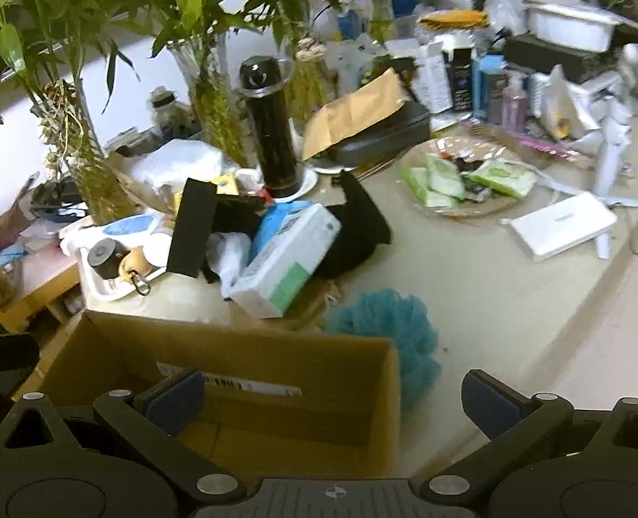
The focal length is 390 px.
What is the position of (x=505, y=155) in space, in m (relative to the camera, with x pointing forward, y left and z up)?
(0.644, -0.335, 0.190)

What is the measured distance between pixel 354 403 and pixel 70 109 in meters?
0.615

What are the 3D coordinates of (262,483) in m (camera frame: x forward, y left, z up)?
(0.056, 0.009, -0.036)

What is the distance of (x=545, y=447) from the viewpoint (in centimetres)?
6.5

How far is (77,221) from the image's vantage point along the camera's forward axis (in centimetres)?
72.5

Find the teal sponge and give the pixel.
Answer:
[395, 326]

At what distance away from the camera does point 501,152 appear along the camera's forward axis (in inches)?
25.65

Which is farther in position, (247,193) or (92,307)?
(247,193)

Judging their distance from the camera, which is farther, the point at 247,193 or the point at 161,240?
the point at 247,193

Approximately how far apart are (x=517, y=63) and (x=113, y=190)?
900 millimetres

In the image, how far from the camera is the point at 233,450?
35.6 centimetres

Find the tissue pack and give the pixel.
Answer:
(286, 258)

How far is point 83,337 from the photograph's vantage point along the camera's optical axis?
29.4 centimetres

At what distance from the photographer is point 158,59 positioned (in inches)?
40.59

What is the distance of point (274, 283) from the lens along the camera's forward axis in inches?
16.56

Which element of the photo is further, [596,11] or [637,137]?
[637,137]

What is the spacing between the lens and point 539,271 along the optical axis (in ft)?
1.569

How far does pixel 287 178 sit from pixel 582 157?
21.80 inches

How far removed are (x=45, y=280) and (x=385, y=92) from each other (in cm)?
85.2
